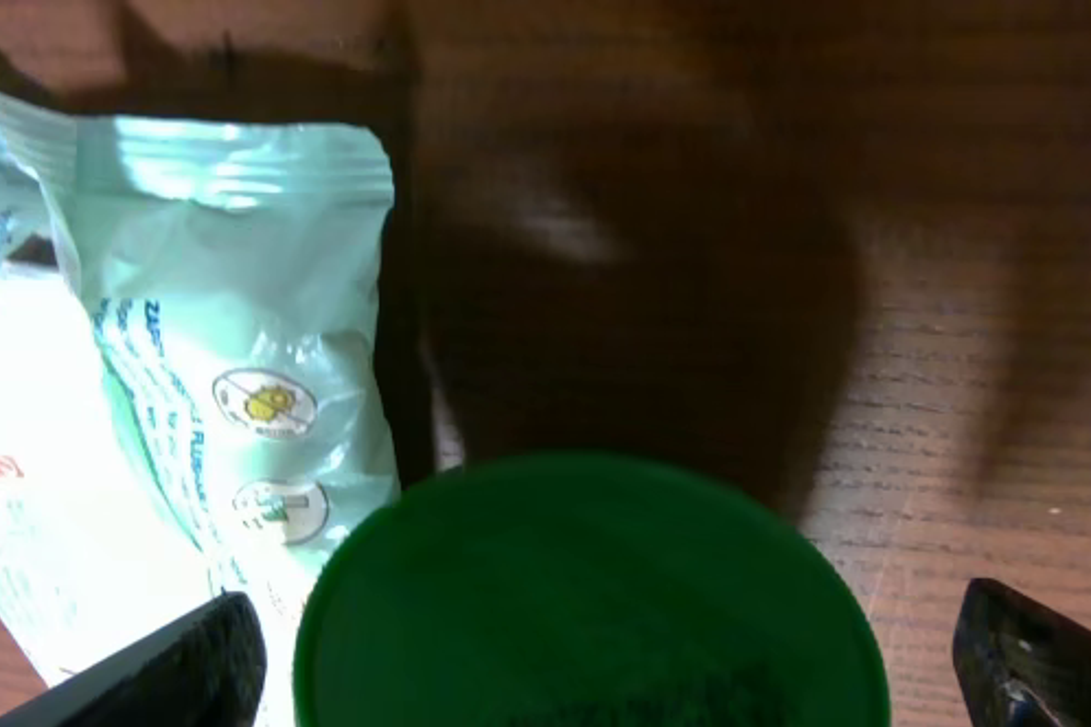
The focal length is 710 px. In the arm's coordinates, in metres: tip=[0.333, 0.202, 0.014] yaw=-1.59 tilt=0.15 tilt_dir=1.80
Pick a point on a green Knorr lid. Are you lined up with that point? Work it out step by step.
Green Knorr lid: at (581, 627)
Spot straight below the gripper: (620, 528)
Gap right in the image: about 0.000 m
Gap up in the image: about 0.014 m (measured parallel to the ground, though from here the point appears below the landing spot)
Image right, in the arm's axes = (cos(yaw), sin(yaw)) = (cos(-1.59), sin(-1.59)) = (-0.019, -1.000)
Image up, in the arm's axes = (-sin(yaw), cos(yaw)) = (1.000, -0.019)
Move = gap right * image right + gap up * image up = 0.000 * (-0.019, -1.000) + 0.014 * (1.000, -0.019) = (0.014, 0.000) m
New position = tip + move = (0.333, 0.202) + (0.014, 0.000) = (0.347, 0.202) m
Length of the move = sqrt(0.014^2 + 0.000^2) = 0.014 m
Lined up (within 0.02 m)? 0.014 < 0.02, so yes
